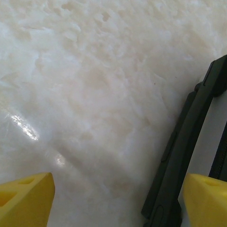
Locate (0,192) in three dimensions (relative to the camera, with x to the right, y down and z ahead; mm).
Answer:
(-44, 30, 72)

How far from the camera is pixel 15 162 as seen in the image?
0.596 ft

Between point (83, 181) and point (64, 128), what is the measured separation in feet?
0.197

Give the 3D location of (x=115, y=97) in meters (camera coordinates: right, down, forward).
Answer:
(0.003, -0.019, 0.228)

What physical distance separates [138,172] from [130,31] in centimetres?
18.4

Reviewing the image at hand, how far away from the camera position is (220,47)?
306 millimetres

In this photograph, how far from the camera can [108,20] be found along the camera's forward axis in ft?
0.794

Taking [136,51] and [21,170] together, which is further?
[136,51]

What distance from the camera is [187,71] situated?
10.76 inches

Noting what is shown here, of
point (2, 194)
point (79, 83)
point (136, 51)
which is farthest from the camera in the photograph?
point (136, 51)

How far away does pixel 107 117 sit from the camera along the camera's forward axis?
0.221m

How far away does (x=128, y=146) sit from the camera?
8.82 inches

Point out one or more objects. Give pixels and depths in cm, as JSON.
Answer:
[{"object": "bench", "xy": [88, 94], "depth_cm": 21.8}]

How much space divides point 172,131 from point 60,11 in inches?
8.08

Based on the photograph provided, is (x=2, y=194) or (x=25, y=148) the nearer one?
(x=2, y=194)

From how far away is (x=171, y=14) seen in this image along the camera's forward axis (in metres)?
0.280

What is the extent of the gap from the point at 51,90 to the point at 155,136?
0.449ft

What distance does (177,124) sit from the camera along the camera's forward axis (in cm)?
23.0
